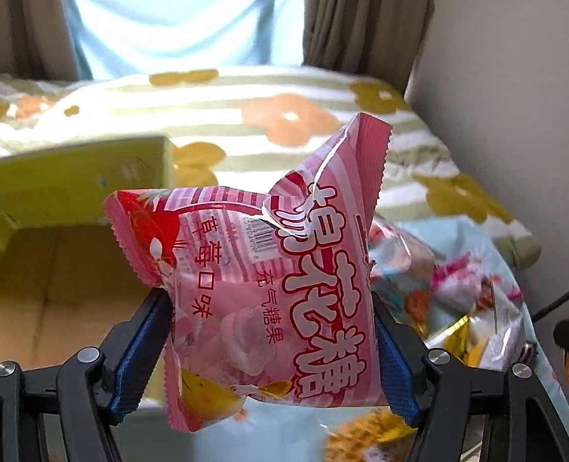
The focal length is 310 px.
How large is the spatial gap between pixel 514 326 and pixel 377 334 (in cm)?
24.6

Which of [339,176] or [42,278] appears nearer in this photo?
[339,176]

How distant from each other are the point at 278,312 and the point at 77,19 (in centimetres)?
158.6

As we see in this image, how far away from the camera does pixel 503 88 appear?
0.698 meters

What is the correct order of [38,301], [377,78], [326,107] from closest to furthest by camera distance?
1. [38,301]
2. [326,107]
3. [377,78]

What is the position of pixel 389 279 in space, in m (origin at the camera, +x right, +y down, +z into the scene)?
(0.100, 0.046, 0.281)

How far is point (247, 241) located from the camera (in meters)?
0.091

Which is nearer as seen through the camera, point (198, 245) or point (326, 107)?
point (198, 245)

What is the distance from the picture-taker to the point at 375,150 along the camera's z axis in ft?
0.339

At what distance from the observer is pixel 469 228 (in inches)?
16.66

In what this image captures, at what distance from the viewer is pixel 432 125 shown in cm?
113.9

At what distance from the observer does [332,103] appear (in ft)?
3.191

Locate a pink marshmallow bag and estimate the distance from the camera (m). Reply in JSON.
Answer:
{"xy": [260, 289], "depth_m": 0.090}

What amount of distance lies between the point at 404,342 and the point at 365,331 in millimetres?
14

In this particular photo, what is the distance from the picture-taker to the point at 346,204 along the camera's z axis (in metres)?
0.096

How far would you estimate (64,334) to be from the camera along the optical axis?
0.843 ft

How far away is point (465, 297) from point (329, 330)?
0.305 m

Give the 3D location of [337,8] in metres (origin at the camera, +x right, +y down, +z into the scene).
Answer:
(0.231, -0.896, 1.011)
